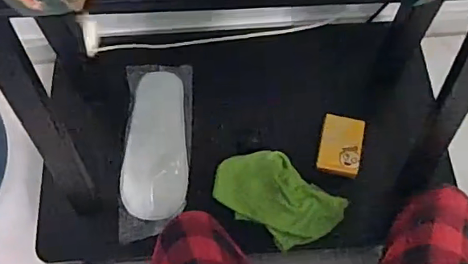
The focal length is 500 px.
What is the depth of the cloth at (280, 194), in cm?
79.5
